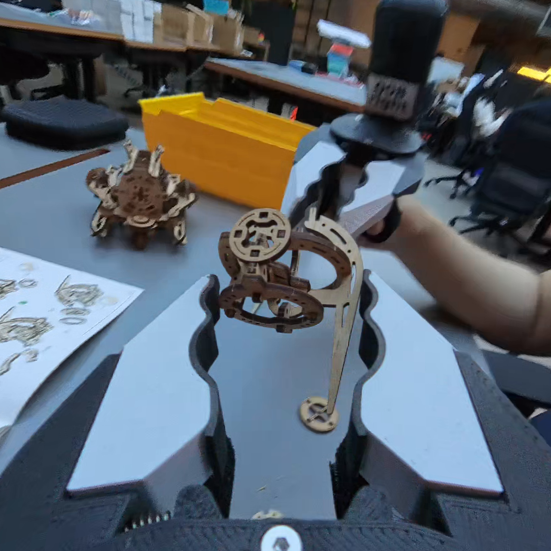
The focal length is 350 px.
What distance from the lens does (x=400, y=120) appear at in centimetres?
29.1

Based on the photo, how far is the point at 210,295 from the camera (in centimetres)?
12.1

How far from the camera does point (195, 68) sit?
440.3 centimetres

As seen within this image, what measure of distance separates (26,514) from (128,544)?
0.02m

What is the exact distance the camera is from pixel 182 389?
0.262ft

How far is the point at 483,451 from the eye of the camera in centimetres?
6.2

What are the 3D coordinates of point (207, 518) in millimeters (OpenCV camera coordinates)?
(-11, 40, 54)

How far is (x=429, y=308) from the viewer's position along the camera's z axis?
0.41m

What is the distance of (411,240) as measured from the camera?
0.34m

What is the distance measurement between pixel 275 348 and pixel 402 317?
0.21m

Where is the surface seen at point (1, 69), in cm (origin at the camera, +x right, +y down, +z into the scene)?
(-165.0, -122.5, 232.0)

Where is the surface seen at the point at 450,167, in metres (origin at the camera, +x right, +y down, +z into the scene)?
(2.526, -1.519, 5.016)

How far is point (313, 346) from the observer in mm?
311

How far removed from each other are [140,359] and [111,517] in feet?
0.13

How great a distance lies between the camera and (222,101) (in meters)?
0.67
